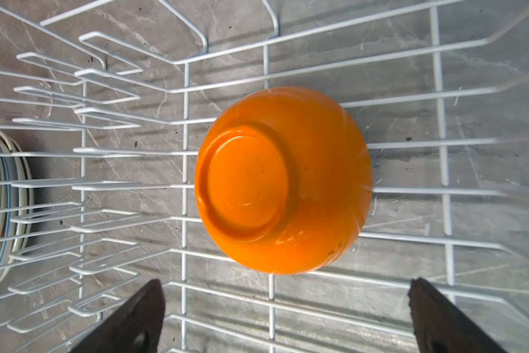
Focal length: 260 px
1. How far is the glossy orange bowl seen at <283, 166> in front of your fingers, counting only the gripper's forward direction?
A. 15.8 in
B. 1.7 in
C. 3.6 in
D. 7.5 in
B.
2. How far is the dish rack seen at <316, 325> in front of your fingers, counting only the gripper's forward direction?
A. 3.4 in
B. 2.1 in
B.
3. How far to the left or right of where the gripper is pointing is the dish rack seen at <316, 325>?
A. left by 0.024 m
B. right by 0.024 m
B.
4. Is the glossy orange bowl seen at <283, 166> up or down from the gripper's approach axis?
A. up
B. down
A.
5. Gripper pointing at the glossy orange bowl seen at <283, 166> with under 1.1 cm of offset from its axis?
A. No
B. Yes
A.
